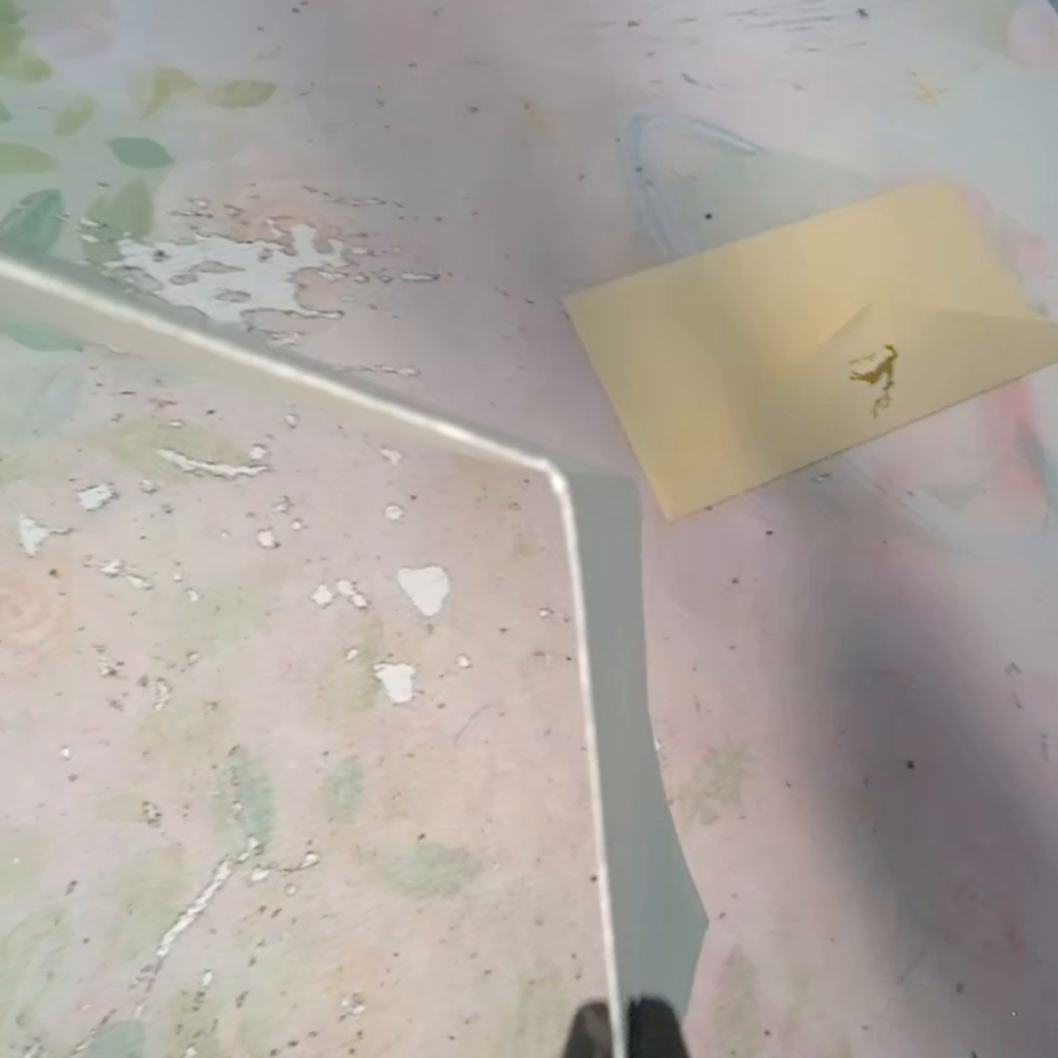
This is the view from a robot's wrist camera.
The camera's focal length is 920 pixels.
Should a person facing the camera turn right to look at the envelope?
no
Suppose the envelope moved straight down the image without any sideways drift. Would it end up in the right half of the frame?
yes
